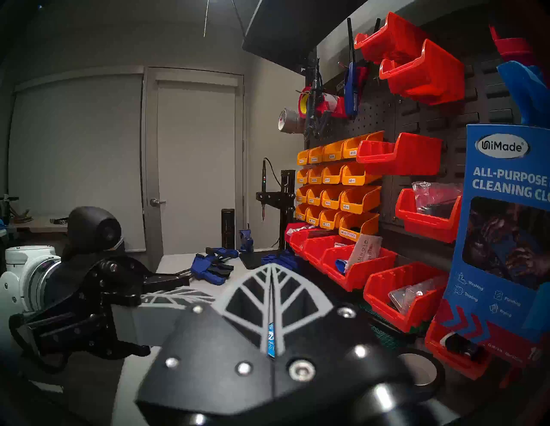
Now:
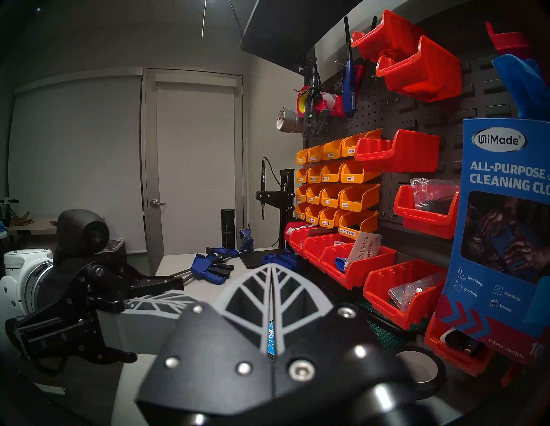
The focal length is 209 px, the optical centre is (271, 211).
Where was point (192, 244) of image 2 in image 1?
[192, 244]
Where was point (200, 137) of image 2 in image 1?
[201, 136]
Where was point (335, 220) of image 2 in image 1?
[336, 221]
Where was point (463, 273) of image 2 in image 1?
[464, 278]
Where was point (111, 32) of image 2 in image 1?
[112, 30]
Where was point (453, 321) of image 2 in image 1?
[453, 326]
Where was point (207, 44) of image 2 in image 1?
[208, 43]
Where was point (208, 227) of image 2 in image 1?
[208, 226]
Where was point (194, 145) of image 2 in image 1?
[195, 145]
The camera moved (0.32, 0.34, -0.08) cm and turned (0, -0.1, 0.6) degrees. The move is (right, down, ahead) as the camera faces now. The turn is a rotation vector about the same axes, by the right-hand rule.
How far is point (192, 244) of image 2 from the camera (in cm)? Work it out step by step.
Match in image 1: (192, 244)
Lens distortion: small
Corrected for the turn = (192, 244) rotated by (0, 0.1, -0.6) degrees = (193, 245)
Disparity in x = 193 - 192 = 1 px, too small to triangulate
Estimated depth ≈ 238.9 cm
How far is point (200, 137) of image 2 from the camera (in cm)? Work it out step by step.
Match in image 1: (201, 136)
Lens distortion: small
Corrected for the turn = (201, 136) rotated by (0, 0.1, -0.6) degrees = (201, 137)
Disparity in x = 201 - 200 = 1 px, too small to triangulate
Estimated depth ≈ 229.4 cm
